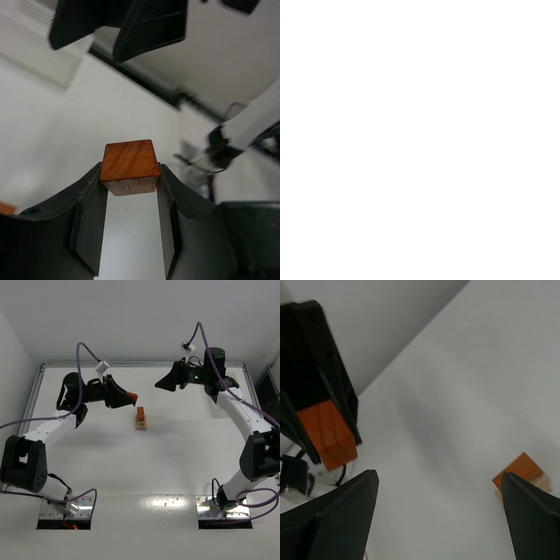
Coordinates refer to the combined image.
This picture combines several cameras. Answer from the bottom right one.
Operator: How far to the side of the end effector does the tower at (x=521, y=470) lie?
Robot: 10.9cm to the right or so.
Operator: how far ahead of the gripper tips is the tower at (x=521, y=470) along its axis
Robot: The tower at (x=521, y=470): 11.6cm.
